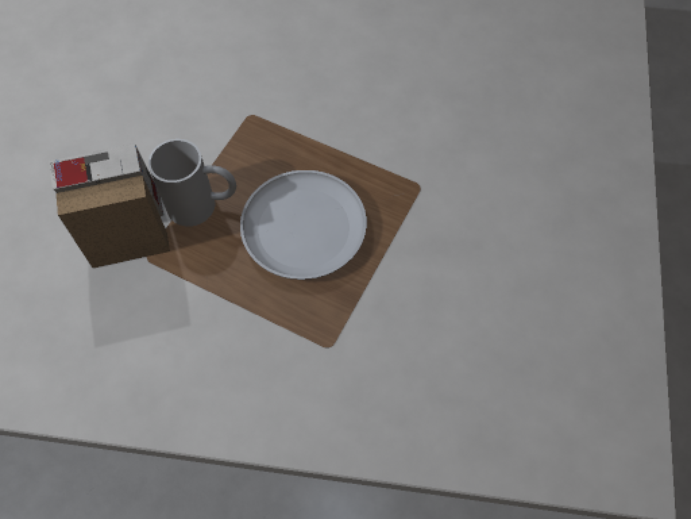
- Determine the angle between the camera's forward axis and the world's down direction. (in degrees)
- 28°
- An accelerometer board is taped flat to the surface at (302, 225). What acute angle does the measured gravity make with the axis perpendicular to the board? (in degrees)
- 0°
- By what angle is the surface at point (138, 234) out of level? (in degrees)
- 90°
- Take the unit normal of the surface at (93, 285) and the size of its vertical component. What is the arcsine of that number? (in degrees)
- 90°
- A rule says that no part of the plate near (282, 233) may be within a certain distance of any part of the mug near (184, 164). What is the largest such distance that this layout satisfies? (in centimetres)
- 2 cm
